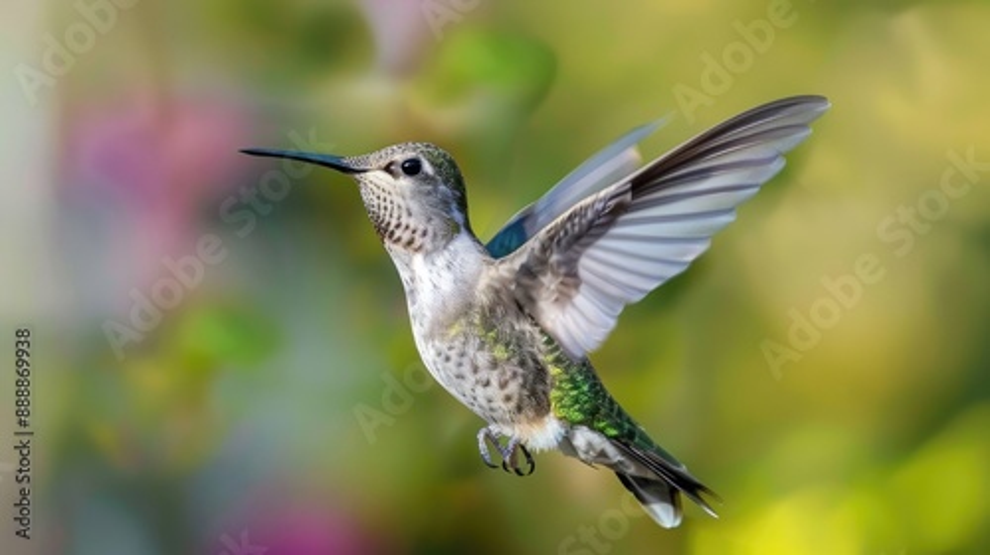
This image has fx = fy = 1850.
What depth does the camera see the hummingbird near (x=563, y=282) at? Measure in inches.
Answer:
12.0 in.
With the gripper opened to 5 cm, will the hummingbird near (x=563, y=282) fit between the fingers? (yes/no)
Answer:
No.
